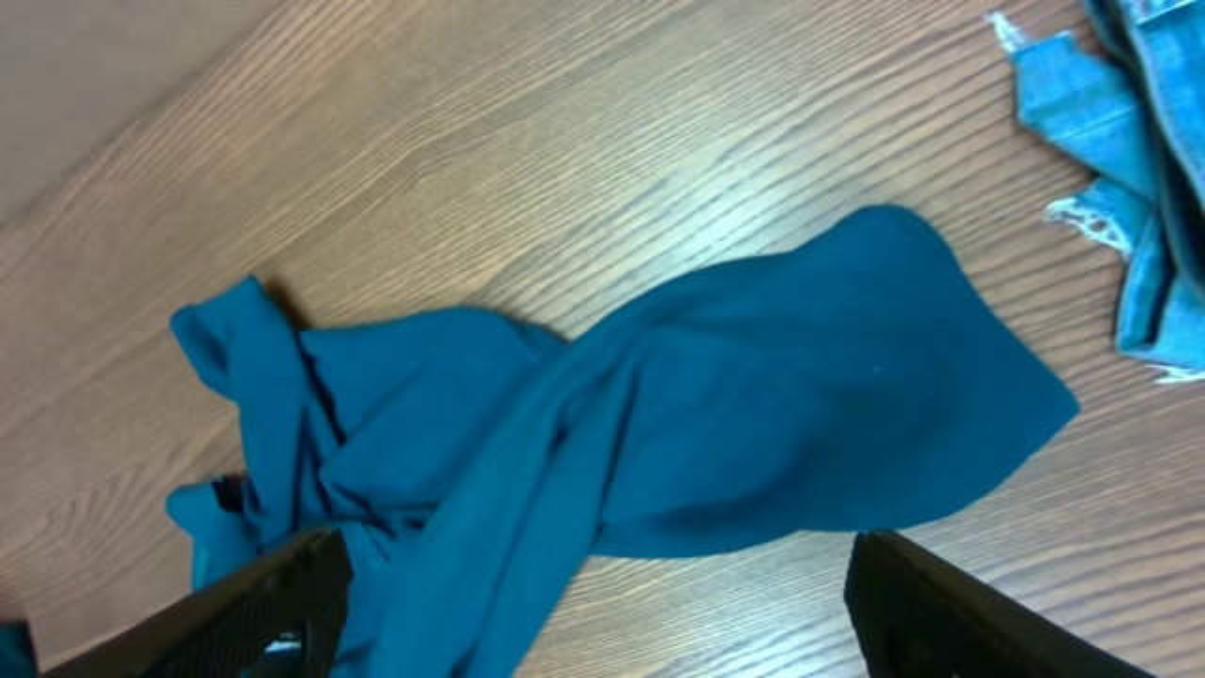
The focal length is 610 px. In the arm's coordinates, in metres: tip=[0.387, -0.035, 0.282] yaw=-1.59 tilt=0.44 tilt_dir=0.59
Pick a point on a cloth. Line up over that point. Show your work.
Cloth: at (810, 392)
Going straight down, the gripper lands at: (721, 368)
Offset right in the picture ~ 0.048 m
Offset up in the picture ~ -0.012 m
Picture right, in the arm's axes = (cos(yaw), sin(yaw)) = (cos(-1.59), sin(-1.59)) = (-0.019, -1.000)
Picture up, in the arm's axes = (-sin(yaw), cos(yaw)) = (1.000, -0.019)
Move = offset right * picture right + offset up * picture up = 0.048 * (-0.019, -1.000) + (-0.012) * (1.000, -0.019) = (-0.013, -0.048) m
Target = tip + move = (0.387, -0.035) + (-0.013, -0.048) = (0.374, -0.083) m
Length of the move = sqrt((-0.013)**2 + (-0.048)**2) = 0.050 m
Already lined up (within 0.02 m)? 0.050 >= 0.02, so no
